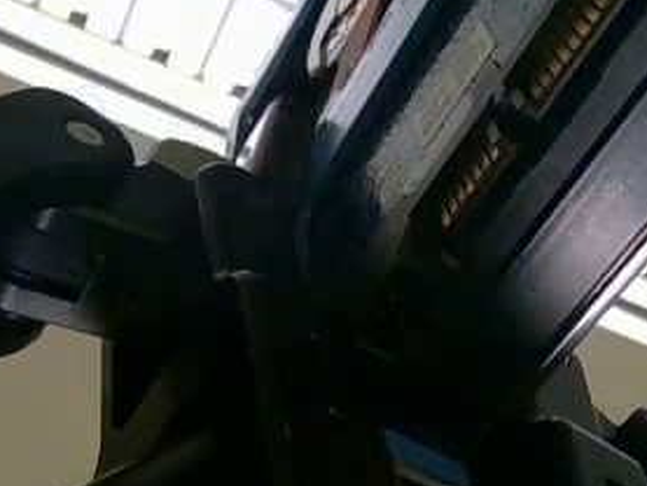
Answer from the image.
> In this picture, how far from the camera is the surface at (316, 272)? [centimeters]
Approximately 11.8 centimeters.
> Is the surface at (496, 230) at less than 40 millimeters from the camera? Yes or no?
No.
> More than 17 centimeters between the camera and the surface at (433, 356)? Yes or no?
No.
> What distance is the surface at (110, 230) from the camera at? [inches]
Approximately 4.0 inches.
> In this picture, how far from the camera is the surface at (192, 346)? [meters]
Approximately 0.096 meters.
